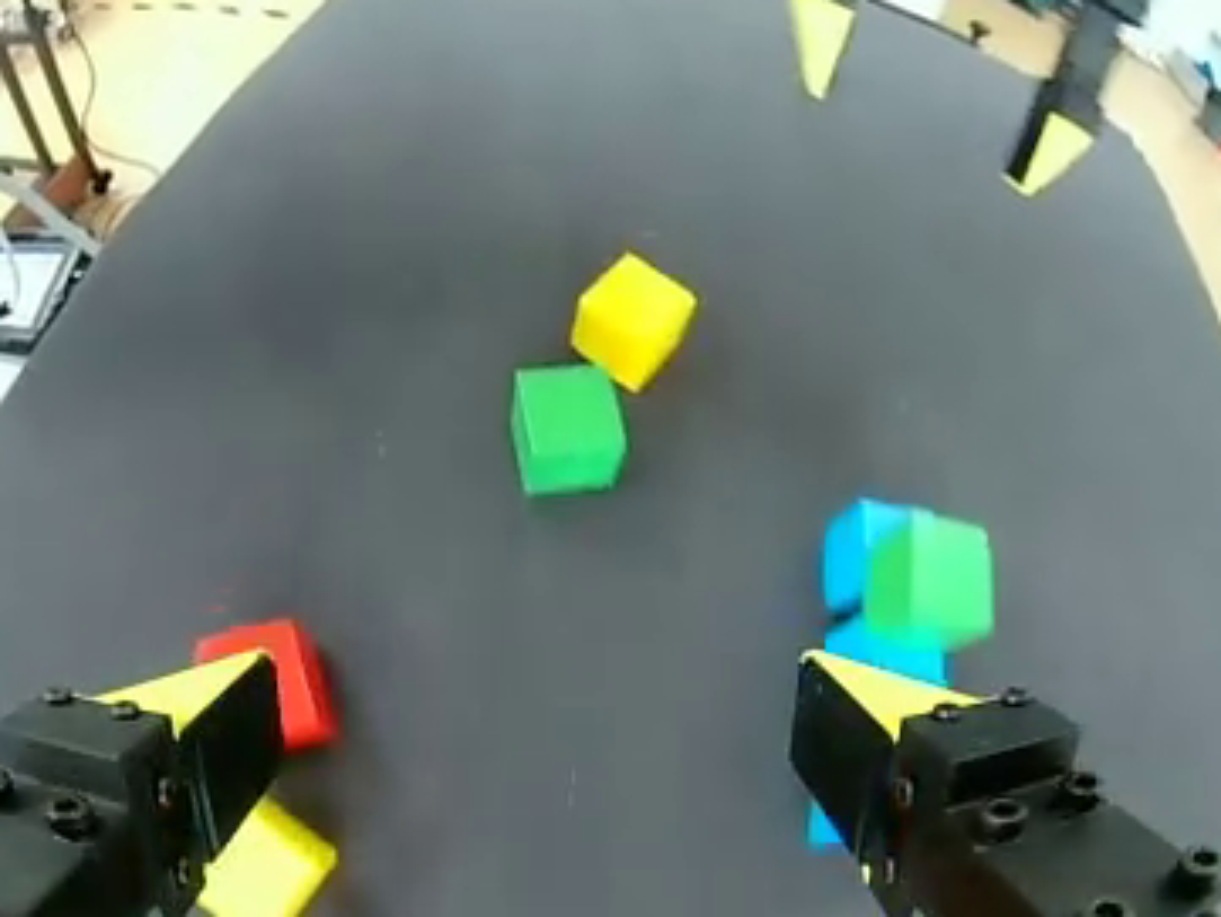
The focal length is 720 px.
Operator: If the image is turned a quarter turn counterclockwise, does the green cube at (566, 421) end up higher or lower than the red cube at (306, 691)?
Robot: higher
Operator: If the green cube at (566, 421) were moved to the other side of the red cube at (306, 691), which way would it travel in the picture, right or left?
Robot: left
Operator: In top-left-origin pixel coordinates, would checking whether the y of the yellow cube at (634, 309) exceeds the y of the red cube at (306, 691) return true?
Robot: no
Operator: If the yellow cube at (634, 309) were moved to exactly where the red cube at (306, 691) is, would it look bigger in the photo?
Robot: yes
